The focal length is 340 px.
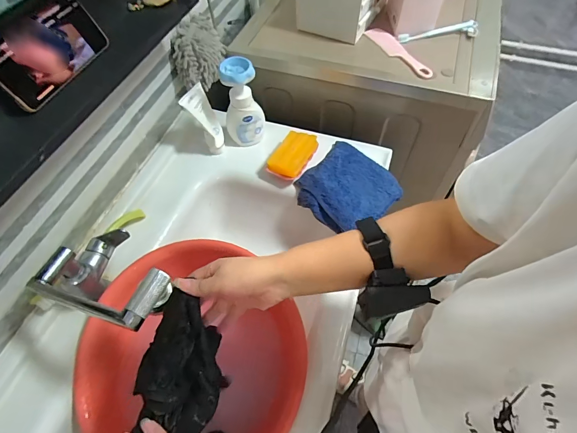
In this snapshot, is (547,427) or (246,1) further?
(246,1)

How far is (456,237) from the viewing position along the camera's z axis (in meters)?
0.360

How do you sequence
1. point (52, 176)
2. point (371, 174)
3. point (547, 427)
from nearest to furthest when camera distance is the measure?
point (547, 427)
point (52, 176)
point (371, 174)

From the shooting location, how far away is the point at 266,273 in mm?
371

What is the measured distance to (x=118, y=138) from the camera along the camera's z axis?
65.7cm

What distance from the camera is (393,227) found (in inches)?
15.38

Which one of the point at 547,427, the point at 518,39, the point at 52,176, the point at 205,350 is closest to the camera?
the point at 547,427

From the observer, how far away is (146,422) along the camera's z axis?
36.3 cm

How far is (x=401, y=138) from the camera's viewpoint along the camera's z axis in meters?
0.797

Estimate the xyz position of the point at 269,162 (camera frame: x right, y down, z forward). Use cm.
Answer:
(-4.1, -11.3, 72.0)

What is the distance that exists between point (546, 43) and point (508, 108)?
367 millimetres

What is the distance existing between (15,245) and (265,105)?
24.76 inches

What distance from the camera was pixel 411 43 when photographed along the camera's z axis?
797mm

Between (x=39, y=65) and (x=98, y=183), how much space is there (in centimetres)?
27.2

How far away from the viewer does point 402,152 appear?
811mm

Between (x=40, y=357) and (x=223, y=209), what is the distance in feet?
1.411

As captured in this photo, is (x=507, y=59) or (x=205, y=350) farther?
(x=507, y=59)

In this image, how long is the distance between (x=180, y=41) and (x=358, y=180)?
469 millimetres

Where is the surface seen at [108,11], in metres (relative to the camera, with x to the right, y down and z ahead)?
(-0.291, -0.331, 0.551)

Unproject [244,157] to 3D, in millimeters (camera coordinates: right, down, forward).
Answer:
(-107, -143, 828)

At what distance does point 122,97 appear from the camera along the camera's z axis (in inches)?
24.02

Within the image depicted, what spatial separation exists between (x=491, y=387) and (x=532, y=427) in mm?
56

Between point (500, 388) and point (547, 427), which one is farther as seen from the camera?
point (500, 388)
